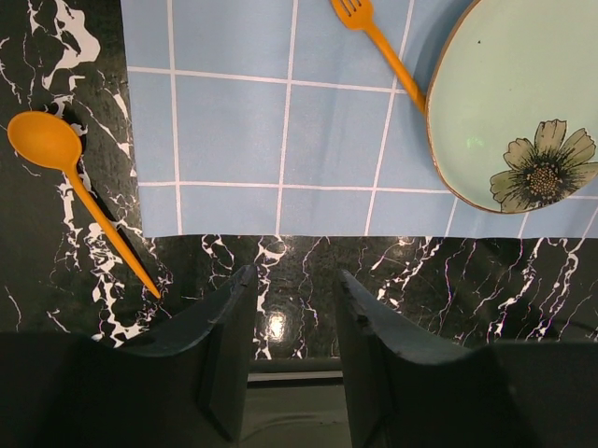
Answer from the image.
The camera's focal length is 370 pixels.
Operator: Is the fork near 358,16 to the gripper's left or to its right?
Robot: right
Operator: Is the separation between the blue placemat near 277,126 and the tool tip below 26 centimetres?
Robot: yes
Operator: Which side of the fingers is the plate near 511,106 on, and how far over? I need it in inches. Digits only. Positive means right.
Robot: 6.9
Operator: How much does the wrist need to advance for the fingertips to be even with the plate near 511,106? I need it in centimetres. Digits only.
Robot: 18.8
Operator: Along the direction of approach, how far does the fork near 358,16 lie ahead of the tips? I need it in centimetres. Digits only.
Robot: 19.5
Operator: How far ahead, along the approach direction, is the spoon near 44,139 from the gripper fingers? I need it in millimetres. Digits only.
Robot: 124
